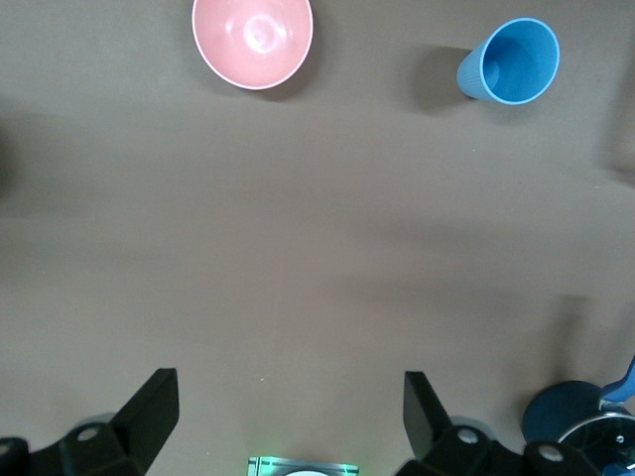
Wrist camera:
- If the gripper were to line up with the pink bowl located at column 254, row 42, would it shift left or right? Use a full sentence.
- Horizontally, the pink bowl located at column 254, row 42 is offset from the gripper to the left.
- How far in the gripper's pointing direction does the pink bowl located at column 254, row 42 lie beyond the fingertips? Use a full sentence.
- Measured along the approach axis, the fingertips are short of the pink bowl located at column 254, row 42 by 337 millimeters.
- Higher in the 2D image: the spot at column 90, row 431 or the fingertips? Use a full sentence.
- The fingertips are higher in the 2D image.
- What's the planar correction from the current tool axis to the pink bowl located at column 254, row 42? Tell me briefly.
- You'd move 66 millimeters left and 265 millimeters up.
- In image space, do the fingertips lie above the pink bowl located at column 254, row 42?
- No.
